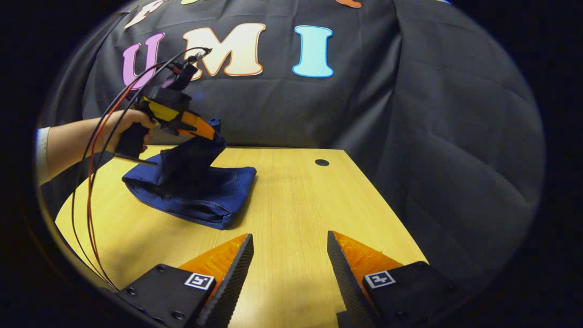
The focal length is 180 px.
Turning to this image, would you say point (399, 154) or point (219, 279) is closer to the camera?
point (219, 279)

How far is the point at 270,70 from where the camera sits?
22.09 inches

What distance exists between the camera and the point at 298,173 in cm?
54.9

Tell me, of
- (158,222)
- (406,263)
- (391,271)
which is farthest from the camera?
(158,222)

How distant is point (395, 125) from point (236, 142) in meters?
0.736

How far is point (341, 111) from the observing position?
2.189 ft

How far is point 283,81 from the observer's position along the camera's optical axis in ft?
1.932

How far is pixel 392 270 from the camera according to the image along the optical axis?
65 mm

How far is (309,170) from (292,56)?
0.502m

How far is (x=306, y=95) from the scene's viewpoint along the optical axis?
62.2 centimetres

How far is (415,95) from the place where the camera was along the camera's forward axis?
0.512m

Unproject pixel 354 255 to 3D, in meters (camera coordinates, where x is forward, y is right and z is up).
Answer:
(0.098, 0.044, -0.074)

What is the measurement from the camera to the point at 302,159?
2.119 feet

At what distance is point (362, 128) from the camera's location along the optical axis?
0.718m

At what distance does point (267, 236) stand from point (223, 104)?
1.893 ft

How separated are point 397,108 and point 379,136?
0.187 metres

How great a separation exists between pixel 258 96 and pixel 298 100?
15.9 centimetres

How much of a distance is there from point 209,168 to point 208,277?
0.458 metres

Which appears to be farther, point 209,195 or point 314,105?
point 314,105

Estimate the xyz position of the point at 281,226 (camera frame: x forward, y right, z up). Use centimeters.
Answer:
(33.8, -2.1, -15.1)

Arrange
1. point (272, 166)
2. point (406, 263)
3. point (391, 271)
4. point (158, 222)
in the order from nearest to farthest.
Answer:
point (391, 271)
point (406, 263)
point (158, 222)
point (272, 166)

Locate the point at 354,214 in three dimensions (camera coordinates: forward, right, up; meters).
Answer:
(0.378, 0.152, -0.139)

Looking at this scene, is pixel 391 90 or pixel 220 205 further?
pixel 391 90
